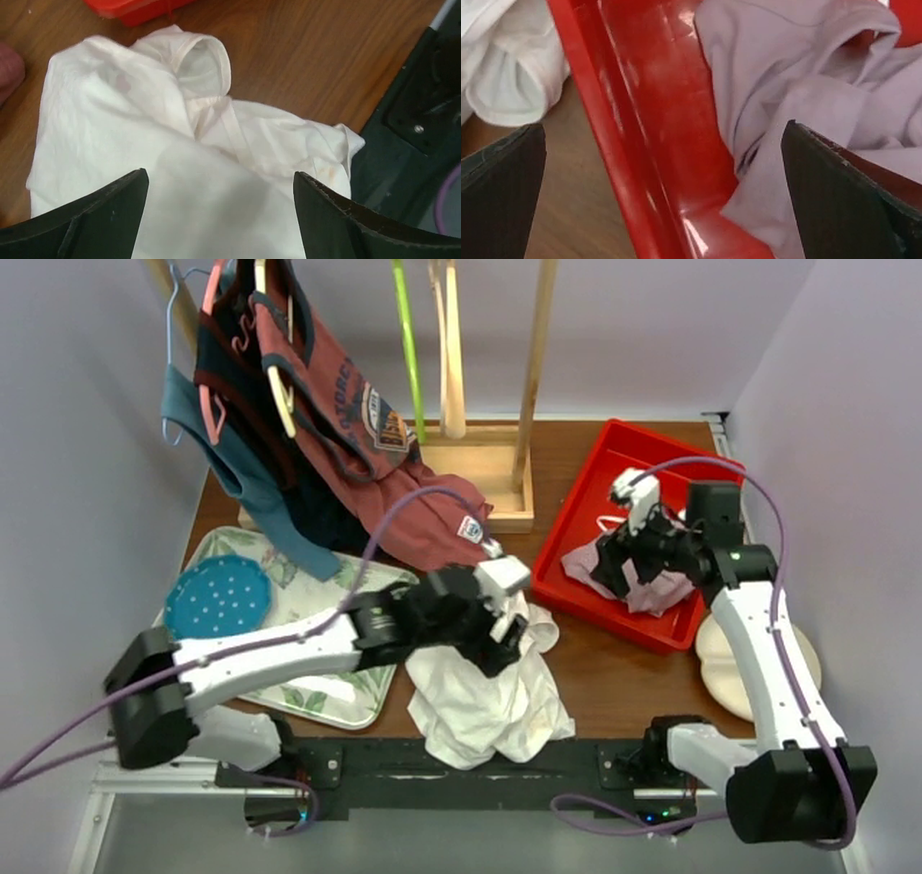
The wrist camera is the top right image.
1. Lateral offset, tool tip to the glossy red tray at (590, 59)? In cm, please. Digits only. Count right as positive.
-4.1
